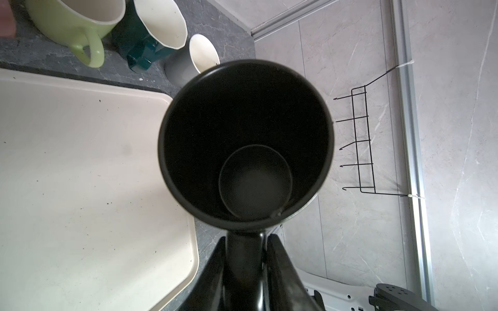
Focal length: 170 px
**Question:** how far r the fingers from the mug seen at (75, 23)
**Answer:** 28.8 centimetres

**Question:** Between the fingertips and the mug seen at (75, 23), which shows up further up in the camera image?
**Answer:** the mug seen at (75, 23)

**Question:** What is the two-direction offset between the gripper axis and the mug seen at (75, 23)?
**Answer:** left: 19.7 centimetres; up: 11.8 centimetres

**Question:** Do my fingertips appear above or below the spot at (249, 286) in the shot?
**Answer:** above

